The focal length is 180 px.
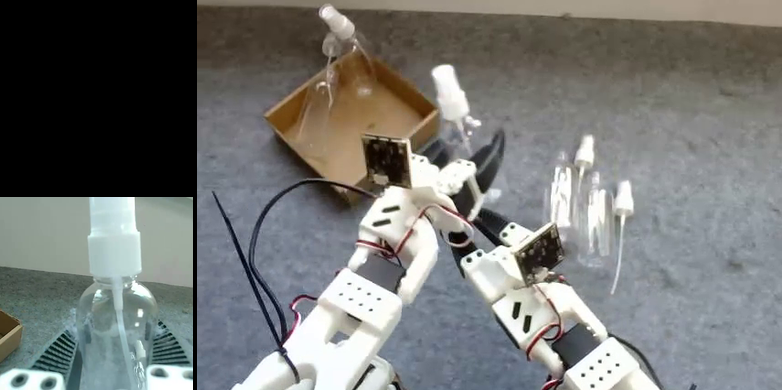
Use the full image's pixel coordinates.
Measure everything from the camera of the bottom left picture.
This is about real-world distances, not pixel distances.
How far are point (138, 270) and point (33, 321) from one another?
271mm

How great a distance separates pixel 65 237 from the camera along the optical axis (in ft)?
1.263

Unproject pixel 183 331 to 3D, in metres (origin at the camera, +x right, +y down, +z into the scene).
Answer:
(0.202, 0.089, 0.420)

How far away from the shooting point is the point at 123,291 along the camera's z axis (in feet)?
0.288

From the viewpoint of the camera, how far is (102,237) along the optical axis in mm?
77

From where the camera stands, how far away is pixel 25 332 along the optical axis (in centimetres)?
29.1

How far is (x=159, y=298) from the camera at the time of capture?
51.9 centimetres

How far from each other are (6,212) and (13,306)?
16.9cm

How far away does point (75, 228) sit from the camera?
1.246 ft

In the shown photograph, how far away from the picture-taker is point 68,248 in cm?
40.2

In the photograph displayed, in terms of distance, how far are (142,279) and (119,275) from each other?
0.457 metres

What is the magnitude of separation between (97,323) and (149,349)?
0.103ft

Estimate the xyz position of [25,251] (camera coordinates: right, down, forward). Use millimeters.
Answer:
(-146, -87, 383)

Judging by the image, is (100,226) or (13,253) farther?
(13,253)

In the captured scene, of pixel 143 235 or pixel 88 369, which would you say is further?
pixel 143 235

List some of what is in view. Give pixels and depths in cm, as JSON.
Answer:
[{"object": "capped bottle", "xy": [114, 318], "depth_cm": 9.2}]

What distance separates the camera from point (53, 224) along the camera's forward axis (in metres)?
0.364

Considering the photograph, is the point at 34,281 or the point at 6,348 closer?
the point at 6,348
